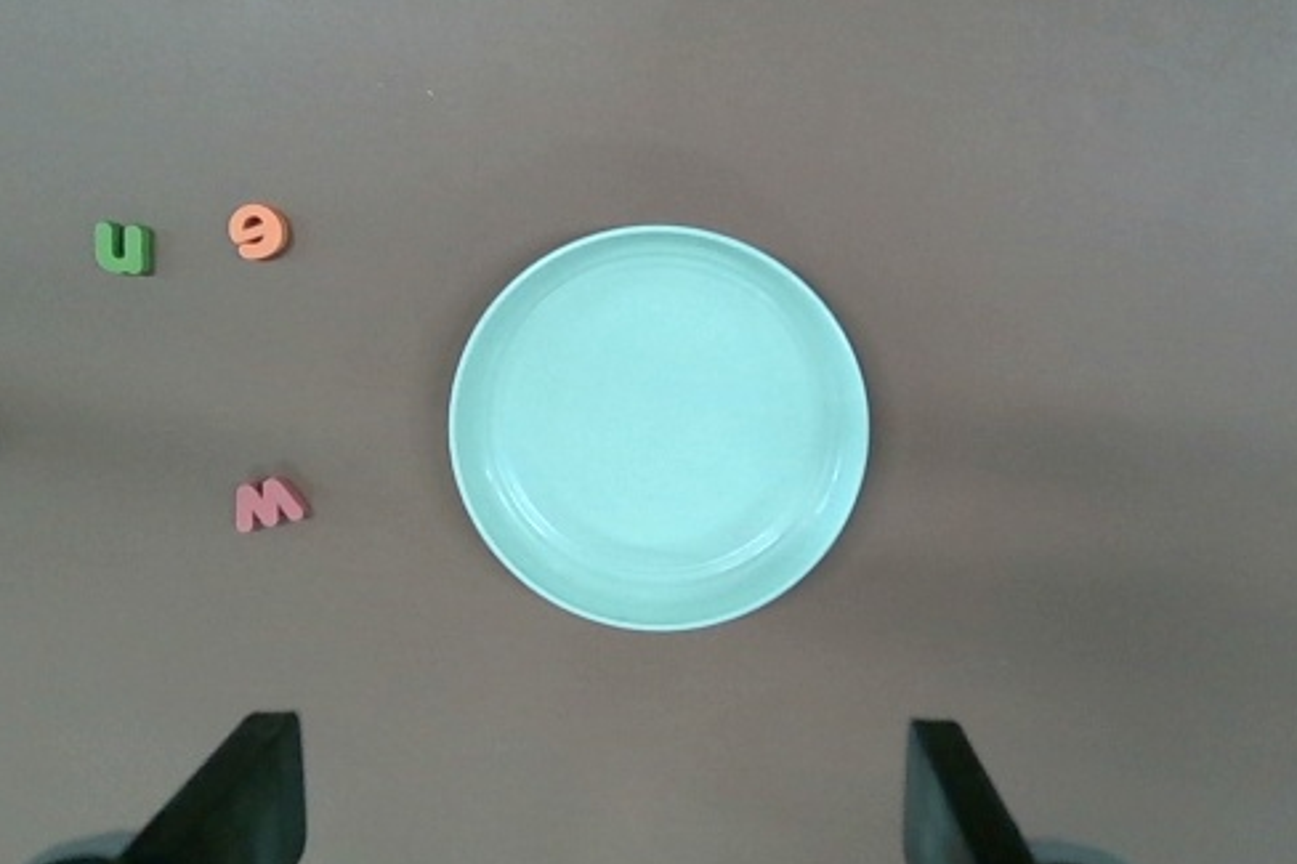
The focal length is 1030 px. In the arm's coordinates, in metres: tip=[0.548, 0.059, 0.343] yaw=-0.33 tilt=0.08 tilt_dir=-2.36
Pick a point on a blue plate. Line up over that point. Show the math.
Blue plate: at (660, 416)
Where the gripper would land: (675, 363)
Gap right in the image ≈ -0.008 m
Gap up in the image ≈ -0.027 m
Image right, in the arm's axes = (cos(yaw), sin(yaw)) = (cos(-0.33), sin(-0.33)) = (0.946, -0.324)
Image up, in the arm's axes = (-sin(yaw), cos(yaw)) = (0.324, 0.946)
Move = gap right × image right + gap up × image up = -0.008 × (0.946, -0.324) + (-0.027) × (0.324, 0.946) = (-0.016, -0.023) m
Target = tip + move = (0.548, 0.059) + (-0.016, -0.023) = (0.532, 0.036) m
Length of the move = √((-0.016)² + (-0.023)²) = 0.028 m
Lined up before the move (within 0.02 m)? 0.028 ≥ 0.02, so no
